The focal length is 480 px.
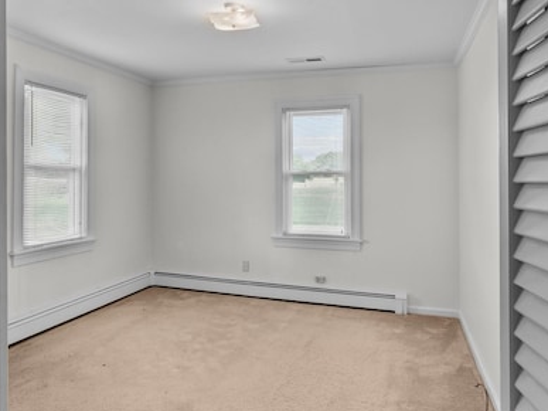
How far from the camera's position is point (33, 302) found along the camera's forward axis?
158 inches

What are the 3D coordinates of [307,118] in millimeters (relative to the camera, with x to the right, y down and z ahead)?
(368, -964, 5386)

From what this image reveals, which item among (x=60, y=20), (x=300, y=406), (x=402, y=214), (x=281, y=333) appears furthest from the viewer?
(x=402, y=214)

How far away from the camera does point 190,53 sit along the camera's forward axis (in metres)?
4.55

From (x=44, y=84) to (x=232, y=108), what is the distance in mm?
2129

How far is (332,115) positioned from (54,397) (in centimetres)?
379

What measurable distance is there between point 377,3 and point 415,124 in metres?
1.93

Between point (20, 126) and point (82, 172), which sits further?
point (82, 172)

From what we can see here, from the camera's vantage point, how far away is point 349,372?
135 inches

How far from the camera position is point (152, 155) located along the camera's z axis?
233 inches

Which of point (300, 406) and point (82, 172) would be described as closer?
point (300, 406)

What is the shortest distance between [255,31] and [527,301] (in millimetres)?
3484

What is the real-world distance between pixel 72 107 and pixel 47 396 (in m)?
2.73

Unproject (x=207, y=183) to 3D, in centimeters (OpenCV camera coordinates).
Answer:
(-81, -26, 575)

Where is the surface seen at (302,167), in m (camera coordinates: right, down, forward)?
(0.31, -0.42, 5.40)

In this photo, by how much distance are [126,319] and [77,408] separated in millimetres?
1834

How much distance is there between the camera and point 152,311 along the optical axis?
487 centimetres

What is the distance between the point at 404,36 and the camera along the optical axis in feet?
13.2

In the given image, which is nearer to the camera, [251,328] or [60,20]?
[60,20]

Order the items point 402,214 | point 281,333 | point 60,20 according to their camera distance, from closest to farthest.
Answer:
1. point 60,20
2. point 281,333
3. point 402,214

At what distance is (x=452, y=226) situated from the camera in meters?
4.92

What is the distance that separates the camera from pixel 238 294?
5585 mm

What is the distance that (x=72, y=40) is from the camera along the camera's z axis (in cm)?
406
